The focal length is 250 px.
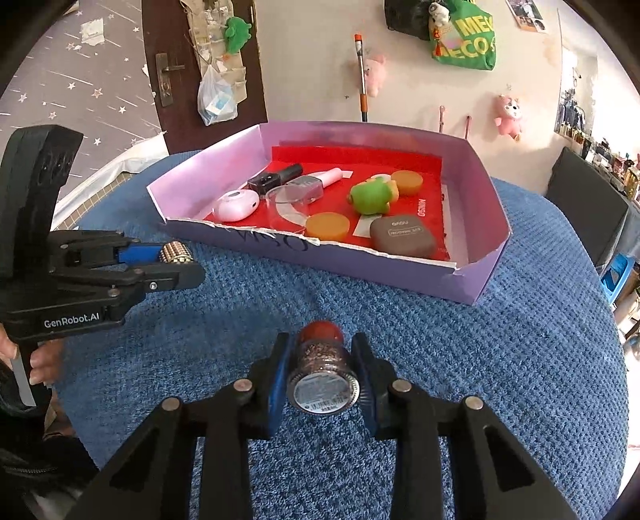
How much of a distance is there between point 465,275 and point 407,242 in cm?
5.6

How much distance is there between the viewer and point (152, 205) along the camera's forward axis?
31.6 centimetres

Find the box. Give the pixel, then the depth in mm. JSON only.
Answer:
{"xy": [475, 275], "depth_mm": 131}

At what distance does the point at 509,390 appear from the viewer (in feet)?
0.350

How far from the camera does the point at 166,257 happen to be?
0.146 m

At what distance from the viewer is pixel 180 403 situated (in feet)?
0.204

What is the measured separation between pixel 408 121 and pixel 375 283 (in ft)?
4.175

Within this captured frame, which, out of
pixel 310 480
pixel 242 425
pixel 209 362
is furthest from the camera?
pixel 209 362

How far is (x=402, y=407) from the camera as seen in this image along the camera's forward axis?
67 mm

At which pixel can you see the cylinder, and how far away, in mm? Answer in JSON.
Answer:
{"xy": [175, 253], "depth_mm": 147}

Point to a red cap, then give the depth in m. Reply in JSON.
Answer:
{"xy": [321, 331], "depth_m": 0.111}

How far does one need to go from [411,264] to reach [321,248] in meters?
0.057

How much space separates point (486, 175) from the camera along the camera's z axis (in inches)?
6.23

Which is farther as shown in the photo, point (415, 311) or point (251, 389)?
point (415, 311)

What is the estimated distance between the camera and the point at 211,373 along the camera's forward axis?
13.6 centimetres

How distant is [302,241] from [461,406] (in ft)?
0.423

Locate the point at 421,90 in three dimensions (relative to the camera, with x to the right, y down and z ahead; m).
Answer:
(0.506, -0.944, 0.893)

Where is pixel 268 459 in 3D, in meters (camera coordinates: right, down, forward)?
(-0.027, 0.094, 0.100)

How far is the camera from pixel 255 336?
0.154m

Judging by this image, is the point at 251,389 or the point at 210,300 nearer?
the point at 251,389
